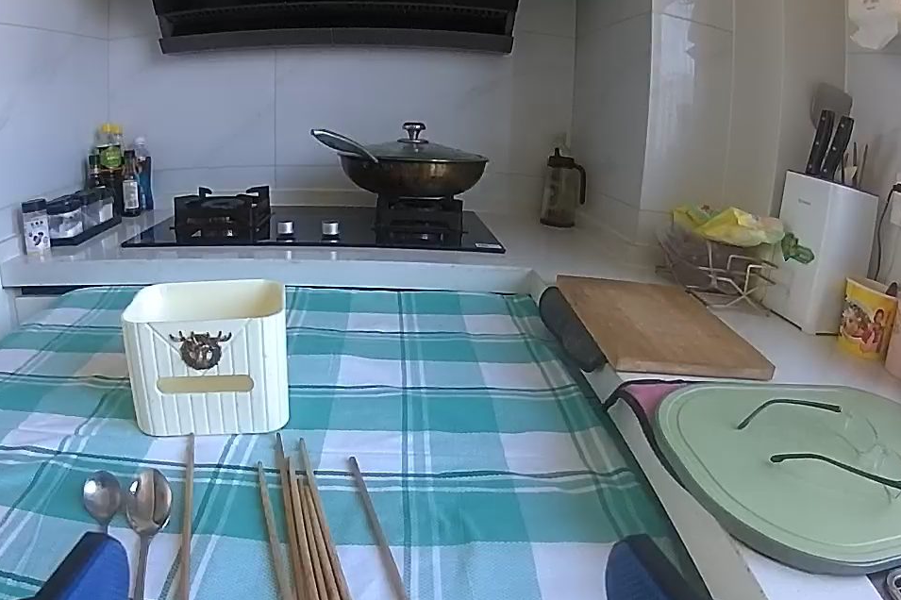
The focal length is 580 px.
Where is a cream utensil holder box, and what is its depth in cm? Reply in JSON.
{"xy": [204, 343], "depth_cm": 53.3}
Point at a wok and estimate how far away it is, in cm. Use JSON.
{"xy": [413, 164], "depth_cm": 107.6}
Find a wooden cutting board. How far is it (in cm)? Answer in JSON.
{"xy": [644, 326], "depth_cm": 66.4}
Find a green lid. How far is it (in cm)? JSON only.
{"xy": [827, 479], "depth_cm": 35.9}
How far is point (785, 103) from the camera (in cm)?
73.1
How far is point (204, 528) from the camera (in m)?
0.446
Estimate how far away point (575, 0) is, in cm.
124.5
